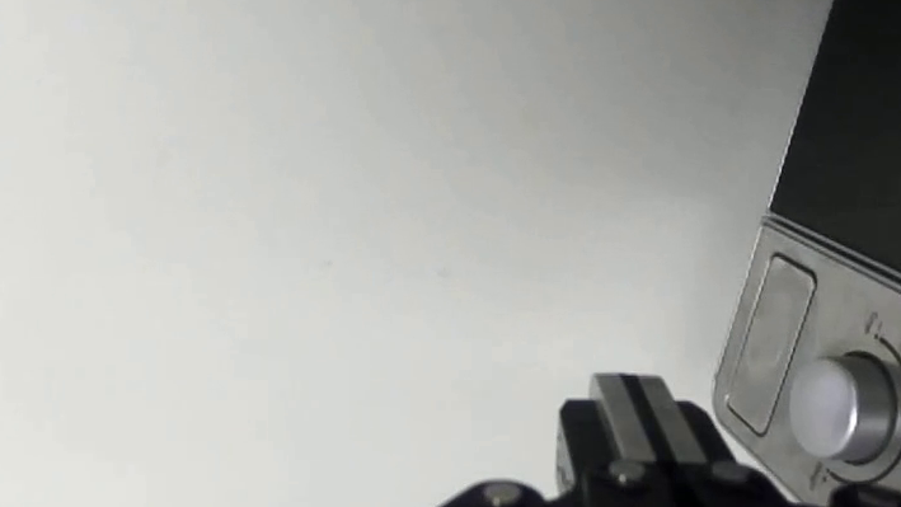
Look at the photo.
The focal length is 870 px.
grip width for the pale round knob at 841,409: 0.033 m.
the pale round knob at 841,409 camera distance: 0.248 m.
